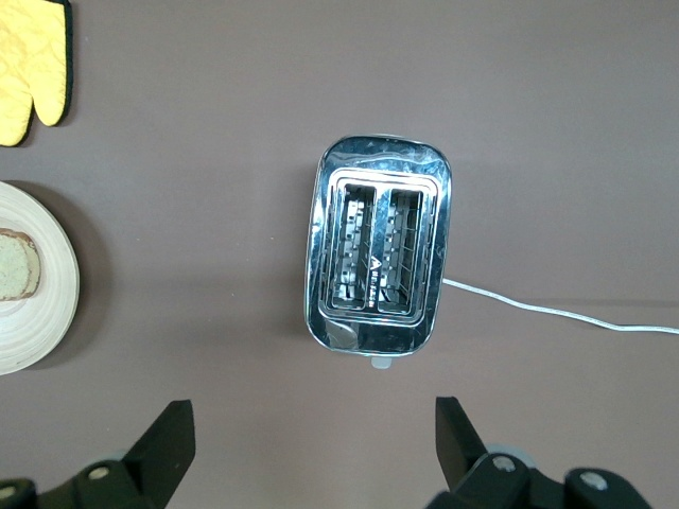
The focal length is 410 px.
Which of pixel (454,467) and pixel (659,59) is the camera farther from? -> pixel (659,59)
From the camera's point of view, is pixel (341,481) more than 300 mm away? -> yes
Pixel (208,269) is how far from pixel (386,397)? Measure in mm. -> 352 mm
